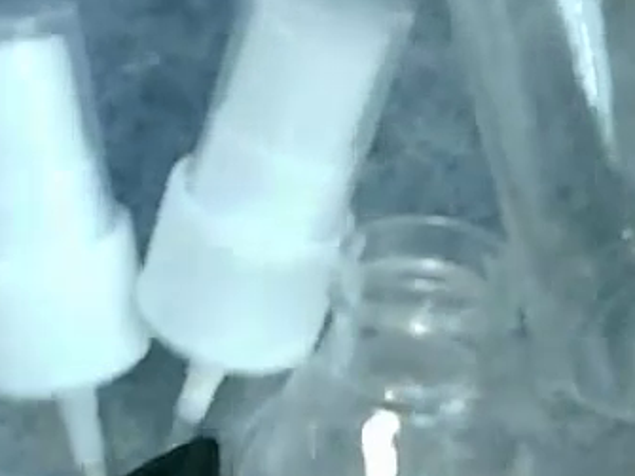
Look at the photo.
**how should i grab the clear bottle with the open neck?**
grip it gently around the neck or body and keep it upright, since there's no cap on it.

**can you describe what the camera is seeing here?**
it's a blurry close-up with two white spray or pump tops on the left, each with a clear cover and a thin tube coming out the bottom. next to them is a clear bottle with an open neck, and there's more see-through stuff on the right. the background is a mottled blue-grey, and a bit of something black pokes in at the bottom.

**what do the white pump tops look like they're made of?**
they look like white plastic.

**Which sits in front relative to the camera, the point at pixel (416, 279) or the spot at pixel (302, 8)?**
the spot at pixel (302, 8)

